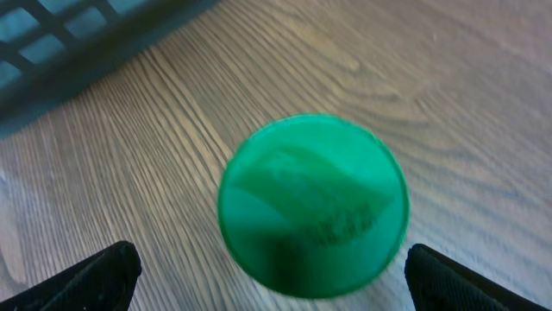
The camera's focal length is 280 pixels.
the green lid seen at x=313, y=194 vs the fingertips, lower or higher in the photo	higher
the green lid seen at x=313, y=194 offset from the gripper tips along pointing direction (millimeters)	11
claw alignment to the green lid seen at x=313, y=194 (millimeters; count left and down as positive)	(-14, -18)
